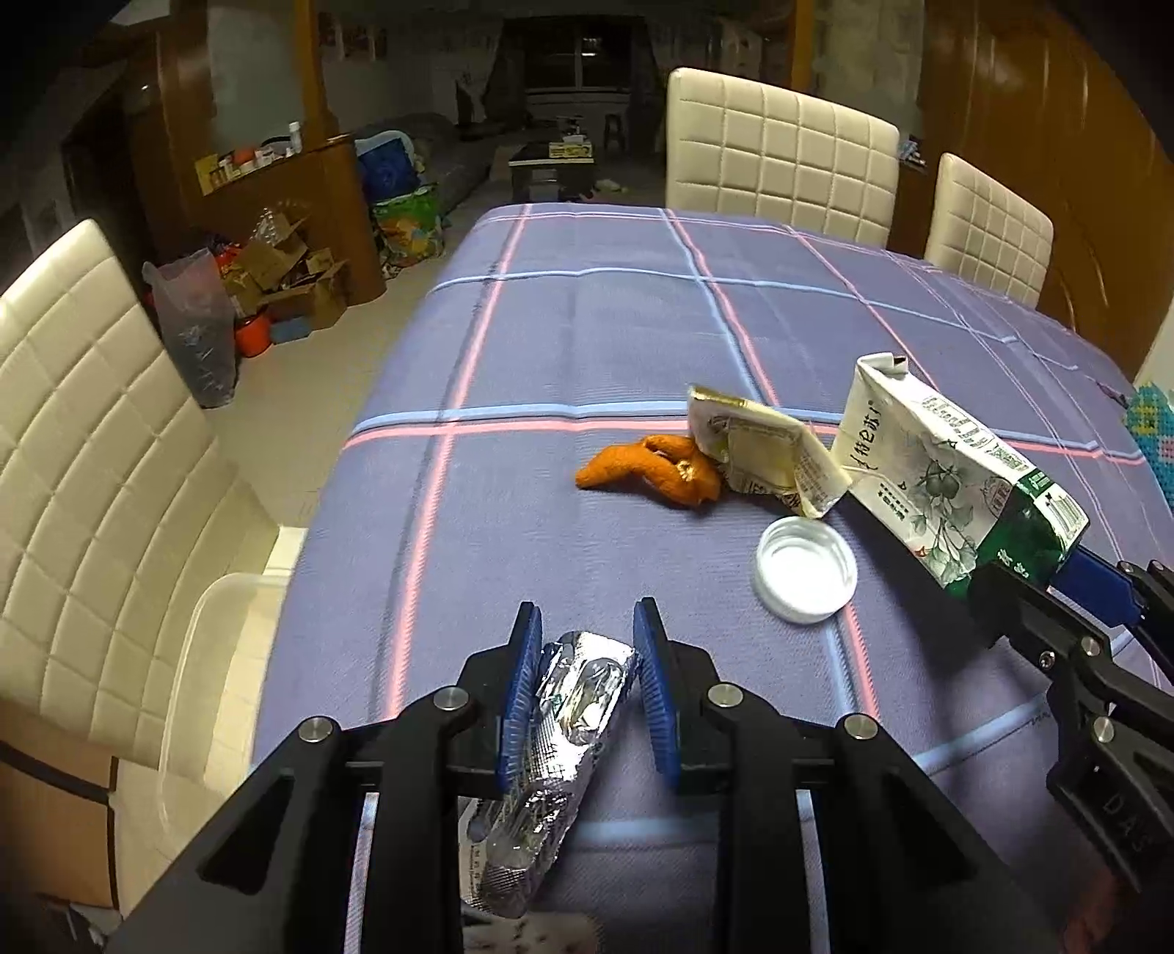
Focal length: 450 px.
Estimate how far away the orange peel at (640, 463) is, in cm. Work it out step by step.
Real size ≈ 5.1 cm
Endpoints: (595, 455), (724, 478)
Apparent size = √((724 - 595)² + (478 - 455)²) = 131 px
Depth = focal length · real size / apparent size = 450 · 5.1 / 131 = 17.5 cm
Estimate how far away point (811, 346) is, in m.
0.26
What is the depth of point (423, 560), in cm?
16.1
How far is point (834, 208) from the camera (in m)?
0.53
